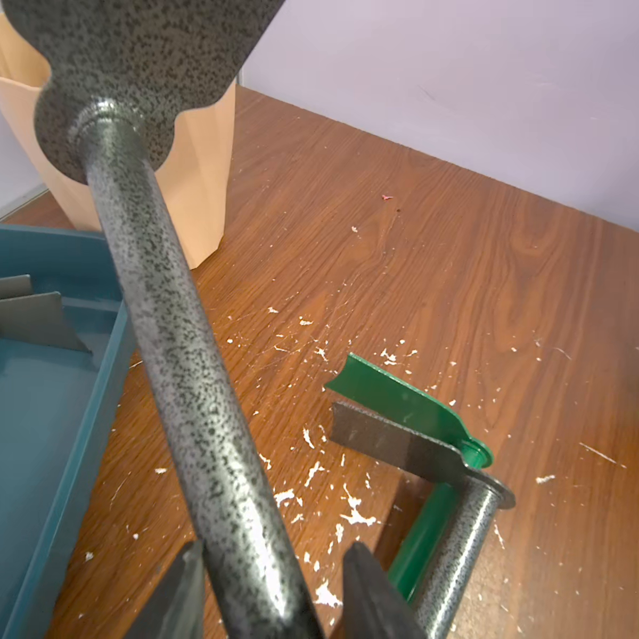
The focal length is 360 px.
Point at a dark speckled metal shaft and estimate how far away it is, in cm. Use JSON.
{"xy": [260, 587], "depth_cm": 7.8}
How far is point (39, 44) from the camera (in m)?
0.11
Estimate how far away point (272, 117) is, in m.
0.60
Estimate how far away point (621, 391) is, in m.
0.34
